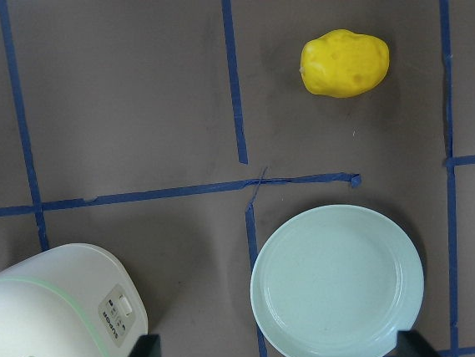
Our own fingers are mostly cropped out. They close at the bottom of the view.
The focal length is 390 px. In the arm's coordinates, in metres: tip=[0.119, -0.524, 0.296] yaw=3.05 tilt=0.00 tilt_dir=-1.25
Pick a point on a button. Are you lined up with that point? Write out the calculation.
Button: pixel (125, 305)
Going straight down, the gripper lands at: (258, 227)
Gap right in the image ≈ -0.138 m
Gap up in the image ≈ -0.066 m
Image right, in the arm's axes = (cos(yaw), sin(yaw)) = (cos(3.05), sin(3.05)) = (-0.996, 0.091)
Image up, in the arm's axes = (-sin(yaw), cos(yaw)) = (-0.091, -0.996)
Move = gap right · image right + gap up · image up = -0.138 · (-0.996, 0.091) + (-0.066) · (-0.091, -0.996) = (0.143, 0.053) m
New position = tip + move = (0.119, -0.524) + (0.143, 0.053) = (0.262, -0.471) m
Distance to move = √(0.143² + 0.053²) = 0.153 m
Lined up (within 0.02 m)? 0.153 ≥ 0.02, so no
